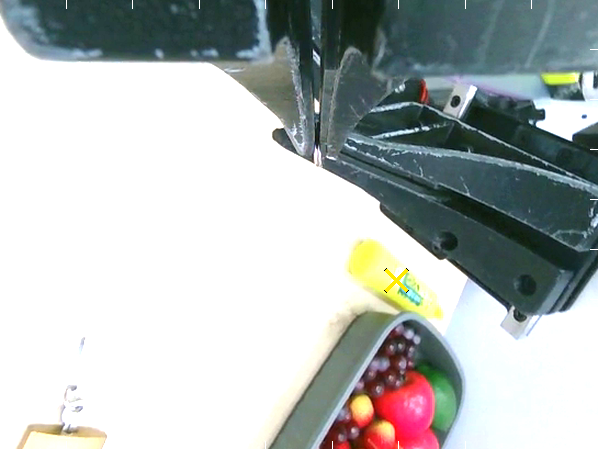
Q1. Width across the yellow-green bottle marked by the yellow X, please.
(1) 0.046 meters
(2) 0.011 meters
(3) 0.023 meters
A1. 1

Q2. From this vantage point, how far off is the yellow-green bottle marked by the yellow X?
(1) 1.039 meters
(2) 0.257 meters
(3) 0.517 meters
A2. 3

